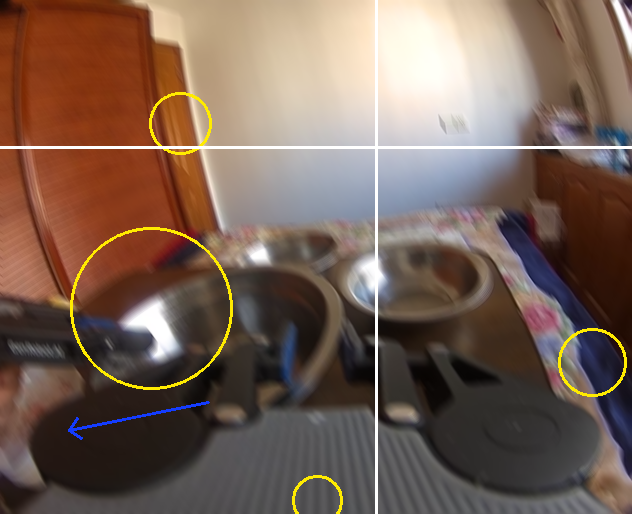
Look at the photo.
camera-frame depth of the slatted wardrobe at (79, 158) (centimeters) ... 73.2
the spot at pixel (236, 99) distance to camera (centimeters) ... 187.2
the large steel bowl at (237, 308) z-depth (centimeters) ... 19.0
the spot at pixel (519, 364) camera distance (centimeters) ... 15.7
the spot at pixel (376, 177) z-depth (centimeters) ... 185.5
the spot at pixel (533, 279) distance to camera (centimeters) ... 64.4
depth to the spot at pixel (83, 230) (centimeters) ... 77.6
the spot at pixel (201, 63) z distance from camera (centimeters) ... 180.5
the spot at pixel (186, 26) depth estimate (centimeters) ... 167.8
